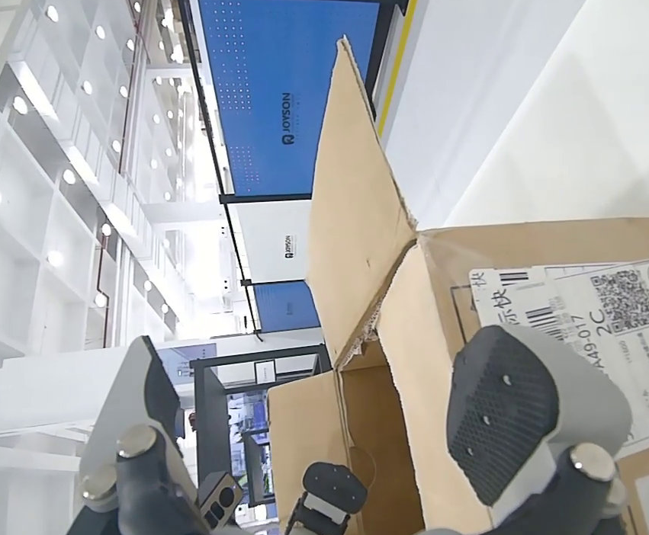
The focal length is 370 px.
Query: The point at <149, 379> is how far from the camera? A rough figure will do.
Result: ~10 cm
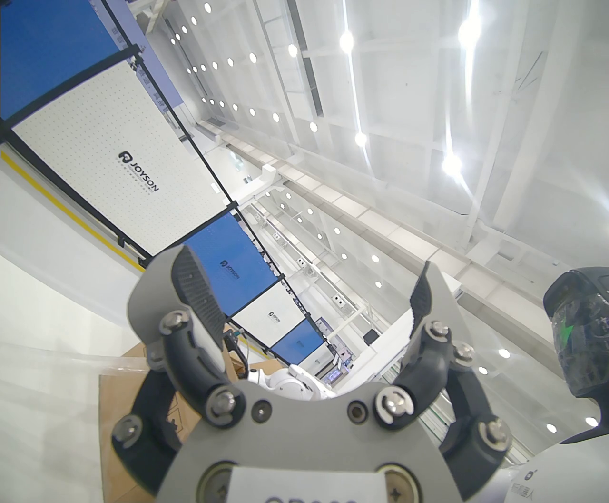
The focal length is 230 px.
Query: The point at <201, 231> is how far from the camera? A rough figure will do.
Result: ~251 cm
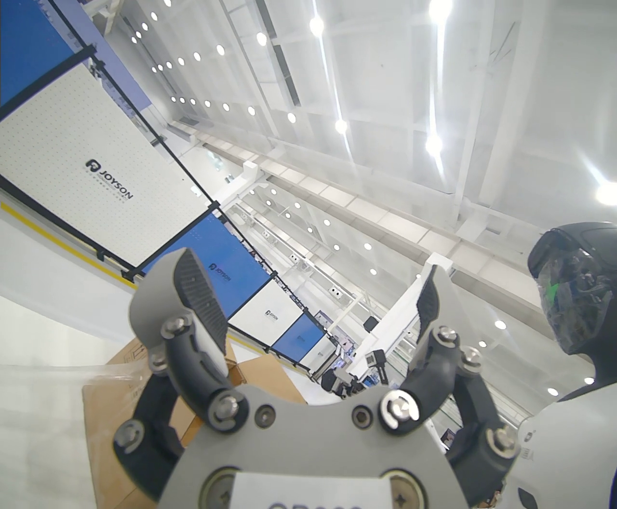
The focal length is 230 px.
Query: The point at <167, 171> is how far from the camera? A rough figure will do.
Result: ~206 cm
